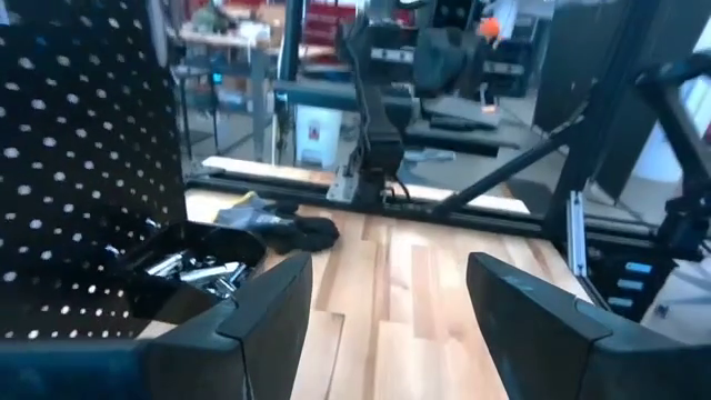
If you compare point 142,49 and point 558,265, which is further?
point 558,265

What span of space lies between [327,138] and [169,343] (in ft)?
10.205

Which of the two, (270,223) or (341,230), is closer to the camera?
(270,223)

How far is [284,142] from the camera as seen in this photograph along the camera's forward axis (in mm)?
3286

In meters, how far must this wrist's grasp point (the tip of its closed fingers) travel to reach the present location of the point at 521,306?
0.041

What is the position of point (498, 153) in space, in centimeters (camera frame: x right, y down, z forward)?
(43.6, -15.6, 112.2)

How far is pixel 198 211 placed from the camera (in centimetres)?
64.1

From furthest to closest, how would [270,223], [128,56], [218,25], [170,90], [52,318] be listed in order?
1. [218,25]
2. [270,223]
3. [170,90]
4. [128,56]
5. [52,318]

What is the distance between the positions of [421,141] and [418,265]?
61.2 centimetres

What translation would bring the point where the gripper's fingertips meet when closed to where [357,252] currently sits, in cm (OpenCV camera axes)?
(-1.3, 6.1, 47.7)

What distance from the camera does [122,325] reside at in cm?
34.2

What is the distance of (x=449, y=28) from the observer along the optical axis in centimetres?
39.0

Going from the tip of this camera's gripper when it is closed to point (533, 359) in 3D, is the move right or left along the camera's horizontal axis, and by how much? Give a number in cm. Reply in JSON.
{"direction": "right", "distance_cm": 2.6}

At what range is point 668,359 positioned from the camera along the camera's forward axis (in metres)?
0.045

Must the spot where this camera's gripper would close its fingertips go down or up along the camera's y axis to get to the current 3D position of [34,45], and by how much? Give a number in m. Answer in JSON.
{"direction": "up", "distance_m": 0.117}

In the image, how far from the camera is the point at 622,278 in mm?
695

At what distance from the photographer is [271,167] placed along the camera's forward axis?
0.871 m

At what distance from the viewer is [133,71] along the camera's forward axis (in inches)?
11.90

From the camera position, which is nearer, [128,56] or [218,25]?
[128,56]

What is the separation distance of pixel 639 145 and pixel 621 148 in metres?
0.160

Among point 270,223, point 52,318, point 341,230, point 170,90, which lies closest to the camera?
point 52,318

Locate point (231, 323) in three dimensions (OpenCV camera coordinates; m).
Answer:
(-0.022, 0.021, 0.063)

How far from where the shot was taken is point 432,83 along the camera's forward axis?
0.384 meters

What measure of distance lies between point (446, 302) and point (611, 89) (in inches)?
16.83

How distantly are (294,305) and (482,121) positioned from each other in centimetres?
123.8

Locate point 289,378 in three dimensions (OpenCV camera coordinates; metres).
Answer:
(-0.016, 0.041, 0.085)

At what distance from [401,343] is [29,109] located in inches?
15.62
